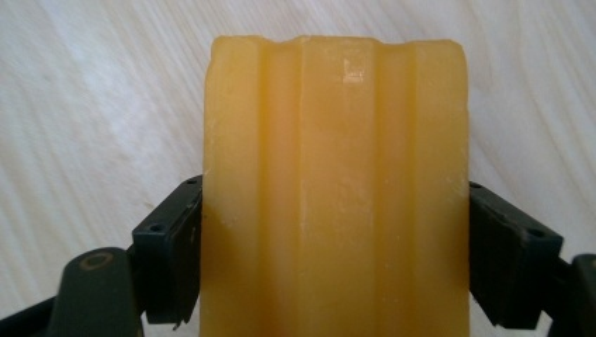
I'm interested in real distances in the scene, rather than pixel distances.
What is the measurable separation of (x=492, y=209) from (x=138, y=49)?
12.8 cm

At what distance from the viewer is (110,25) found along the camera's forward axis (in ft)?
0.377

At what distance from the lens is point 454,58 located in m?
0.076

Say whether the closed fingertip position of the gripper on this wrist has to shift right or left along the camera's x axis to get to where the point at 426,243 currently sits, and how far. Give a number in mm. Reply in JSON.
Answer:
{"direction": "right", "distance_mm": 23}

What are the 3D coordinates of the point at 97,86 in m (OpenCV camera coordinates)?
(-0.075, -0.031, 0.114)

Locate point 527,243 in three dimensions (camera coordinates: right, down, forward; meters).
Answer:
(0.047, 0.016, 0.062)

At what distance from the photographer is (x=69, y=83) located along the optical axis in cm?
11.3

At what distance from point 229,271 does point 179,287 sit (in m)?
0.012

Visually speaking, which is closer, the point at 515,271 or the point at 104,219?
the point at 515,271

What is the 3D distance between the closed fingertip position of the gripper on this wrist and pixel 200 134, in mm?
49

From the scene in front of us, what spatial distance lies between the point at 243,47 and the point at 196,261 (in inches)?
2.15

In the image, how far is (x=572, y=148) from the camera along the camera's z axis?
0.399 ft

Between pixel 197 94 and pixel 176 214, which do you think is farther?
pixel 197 94

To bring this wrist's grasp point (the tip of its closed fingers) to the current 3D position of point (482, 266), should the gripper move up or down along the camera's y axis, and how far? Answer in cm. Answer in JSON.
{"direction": "down", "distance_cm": 1.8}

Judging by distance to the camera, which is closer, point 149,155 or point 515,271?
point 515,271

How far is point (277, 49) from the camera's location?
7.6 centimetres

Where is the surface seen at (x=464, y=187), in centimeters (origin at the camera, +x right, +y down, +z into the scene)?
(4.2, 0.5, 7.6)

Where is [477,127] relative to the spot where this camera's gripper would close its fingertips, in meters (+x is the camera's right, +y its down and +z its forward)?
(0.062, -0.023, 0.007)

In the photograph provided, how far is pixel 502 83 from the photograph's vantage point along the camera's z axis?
0.121m

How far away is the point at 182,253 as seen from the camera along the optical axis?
6.8cm

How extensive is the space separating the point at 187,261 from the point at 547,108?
0.143 meters

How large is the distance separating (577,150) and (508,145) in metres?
0.029

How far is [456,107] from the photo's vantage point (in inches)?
2.98

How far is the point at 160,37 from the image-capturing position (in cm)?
11.6
